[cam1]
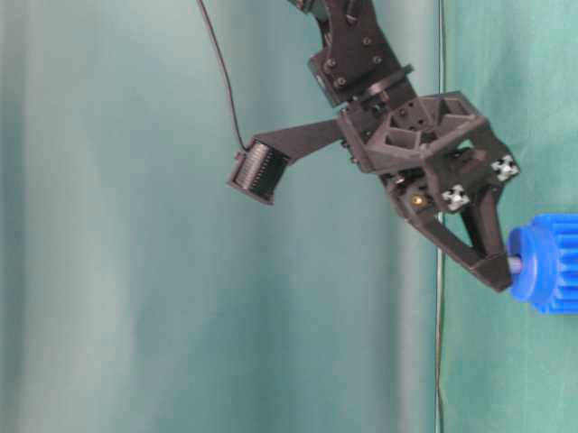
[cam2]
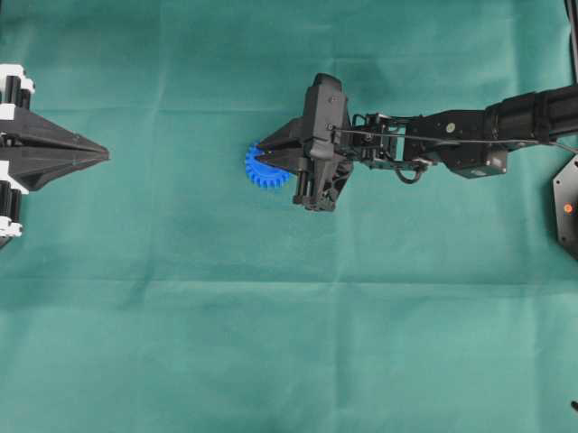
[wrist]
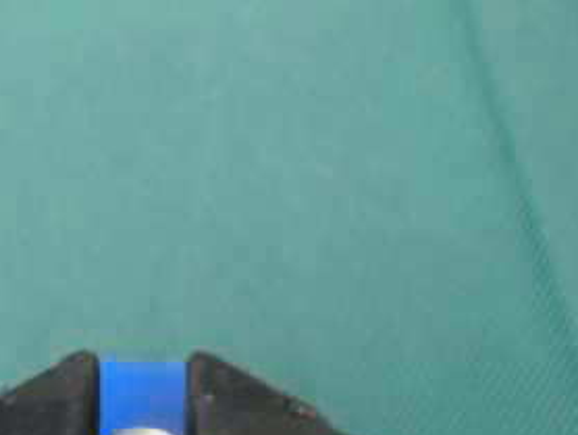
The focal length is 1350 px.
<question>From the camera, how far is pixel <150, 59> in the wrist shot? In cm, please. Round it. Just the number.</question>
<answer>26</answer>
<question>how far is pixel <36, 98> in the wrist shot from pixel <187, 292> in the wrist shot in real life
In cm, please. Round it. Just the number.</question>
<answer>5</answer>
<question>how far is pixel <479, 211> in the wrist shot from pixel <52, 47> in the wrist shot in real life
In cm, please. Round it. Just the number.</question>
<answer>9</answer>
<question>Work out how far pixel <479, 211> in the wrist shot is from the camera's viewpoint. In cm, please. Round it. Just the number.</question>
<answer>25</answer>
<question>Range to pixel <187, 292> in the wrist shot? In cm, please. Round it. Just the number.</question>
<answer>24</answer>
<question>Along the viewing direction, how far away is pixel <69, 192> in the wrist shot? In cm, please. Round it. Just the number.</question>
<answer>24</answer>
